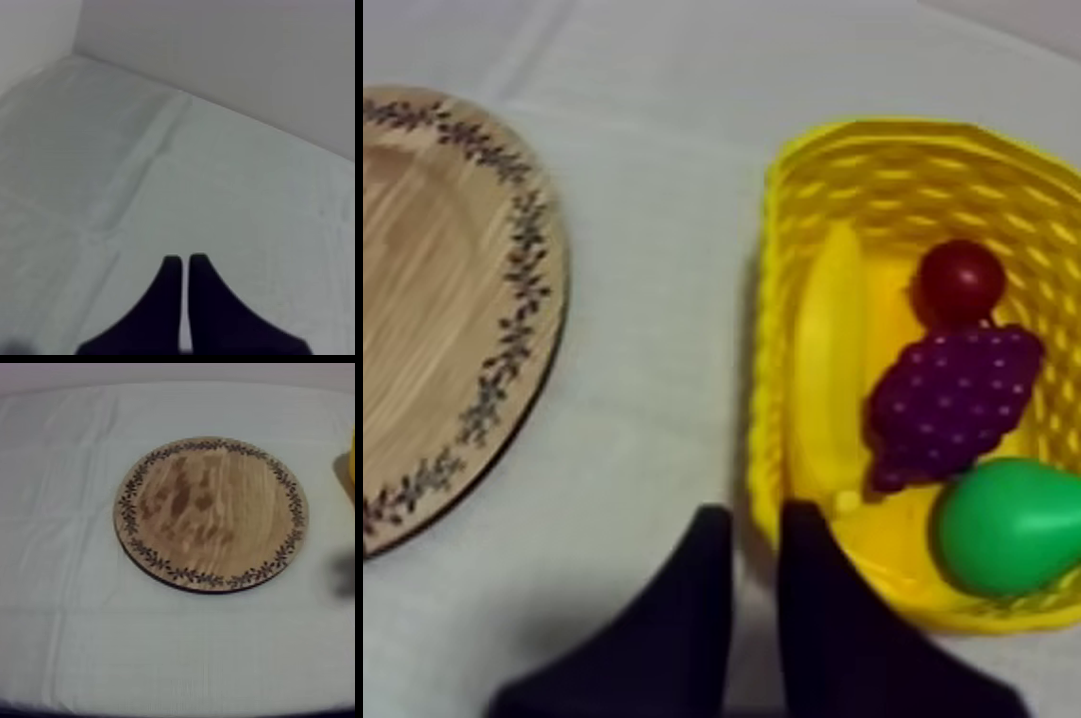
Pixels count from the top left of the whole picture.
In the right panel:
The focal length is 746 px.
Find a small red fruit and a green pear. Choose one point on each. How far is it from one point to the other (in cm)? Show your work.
Small red fruit: at (961, 279), depth: about 36.6 cm
Green pear: at (1014, 528), depth: about 28.6 cm
Offset across the image: about 10.9 cm
Depth offset = 36.6 - 28.6 = 8.0 cm
Straight-line distance = sqrt(offset across the image^2 + depth offset^2) = sqrt(10.9^2 + 8.0^2) = 13.5 cm
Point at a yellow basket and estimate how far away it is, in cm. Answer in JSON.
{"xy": [965, 142], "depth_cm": 33.2}
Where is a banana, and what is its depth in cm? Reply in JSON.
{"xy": [829, 364], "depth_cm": 32.6}
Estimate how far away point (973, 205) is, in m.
0.369
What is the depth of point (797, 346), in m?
0.319
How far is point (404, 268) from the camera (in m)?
0.363
